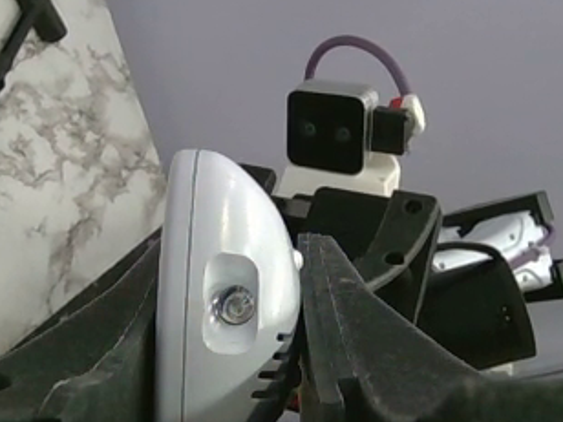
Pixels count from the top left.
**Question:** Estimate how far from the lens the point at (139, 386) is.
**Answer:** About 91 millimeters

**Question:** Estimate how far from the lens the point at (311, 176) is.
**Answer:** About 369 millimeters

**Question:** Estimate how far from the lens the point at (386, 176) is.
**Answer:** About 353 millimeters

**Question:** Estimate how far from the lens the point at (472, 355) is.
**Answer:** About 374 millimeters

